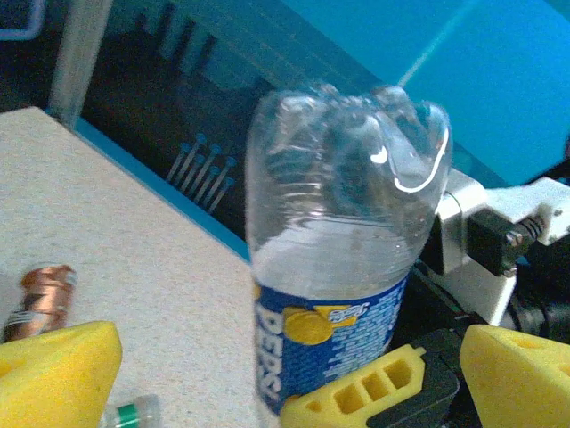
**Question:** Now find how far the spot at pixel (495, 182) is from the green-banded cap @ (128, 413). Roughly is fine. Say it as you would aloud.
**Answer:** Fifty-nine centimetres.

**Question:** Compare the spot at pixel (285, 361) with the copper-coloured bottle @ (40, 299): which one is closer to the camera?
**Answer:** The spot at pixel (285, 361).

**Question:** Which of these two is further from the camera: the spot at pixel (493, 38), the green-banded cap @ (128, 413)?
**Answer:** The spot at pixel (493, 38).

**Question:** What's the distance to the spot at pixel (362, 241) from the camera position? Roughly is fine. Say it as you would aloud.
**Answer:** Eleven centimetres.

**Question:** What distance is the spot at pixel (227, 316) from the camera at? Roughly is fine. Say it as you would aloud.
**Answer:** Fifty-eight centimetres.

**Question:** What's the straight distance from the copper-coloured bottle @ (40, 299) over to the spot at pixel (378, 68)? Roughly is fine. Say it as you would aloud.
**Answer:** Fifty-four centimetres.

**Question:** I want to know how far the spot at pixel (495, 182) is from the camera. Roughly is fine. Say it as you would aloud.
**Answer:** Fifty-four centimetres.

